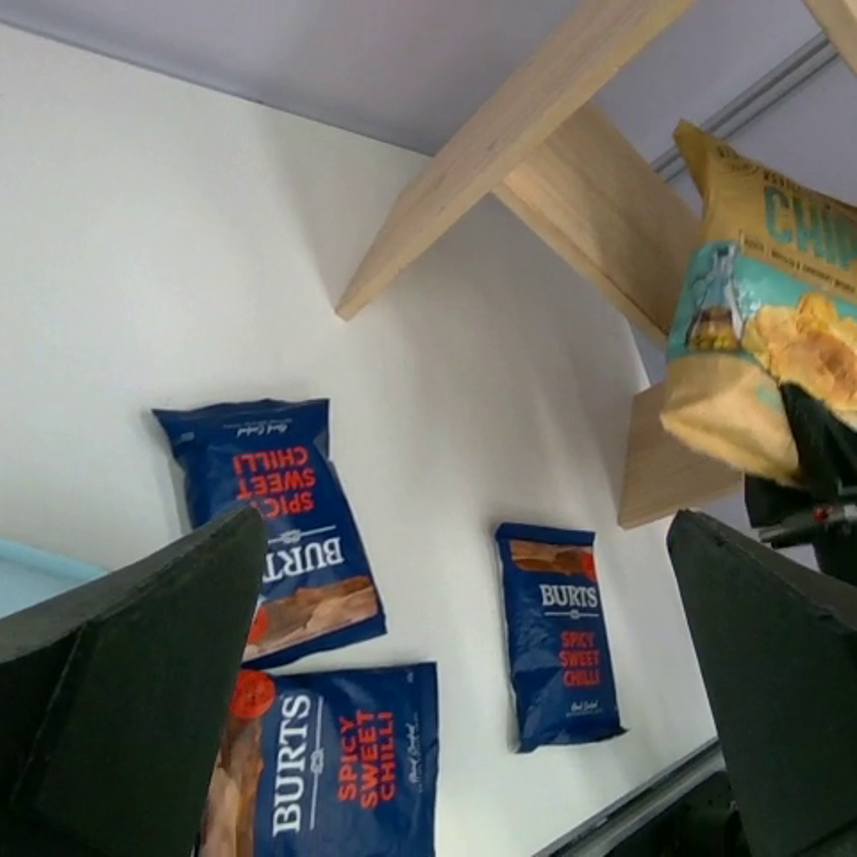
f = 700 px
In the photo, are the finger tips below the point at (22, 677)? no
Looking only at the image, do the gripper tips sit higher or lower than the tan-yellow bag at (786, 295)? lower
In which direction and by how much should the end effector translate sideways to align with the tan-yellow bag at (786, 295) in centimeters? 20.0 cm to the right
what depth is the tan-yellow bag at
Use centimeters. 45.4 cm
